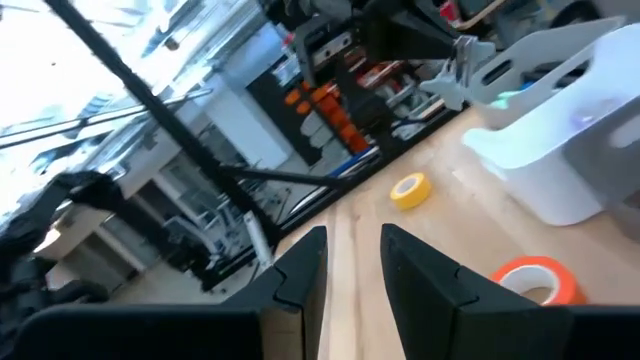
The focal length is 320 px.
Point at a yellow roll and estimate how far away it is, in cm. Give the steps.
Position in the image: (410, 191)
Opposite edges: (395, 203), (427, 179)
Span in the image = √((427 − 395)² + (203 − 179)²) = 40 px
Actual span ≈ 6.1 cm
Distance from the camera = focal length × actual span / span in the image = 320 × 6.1 / 40 = 48.8 cm
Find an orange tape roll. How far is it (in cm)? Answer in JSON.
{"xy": [532, 273], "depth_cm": 25.5}
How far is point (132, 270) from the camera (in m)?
4.20
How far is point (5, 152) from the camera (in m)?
3.26
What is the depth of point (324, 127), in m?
2.81
